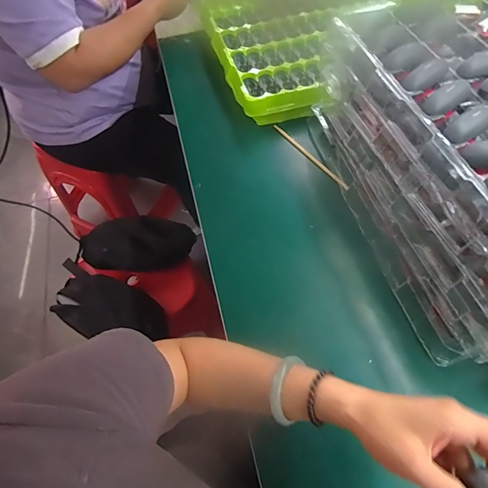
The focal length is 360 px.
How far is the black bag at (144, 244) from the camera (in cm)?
85.0
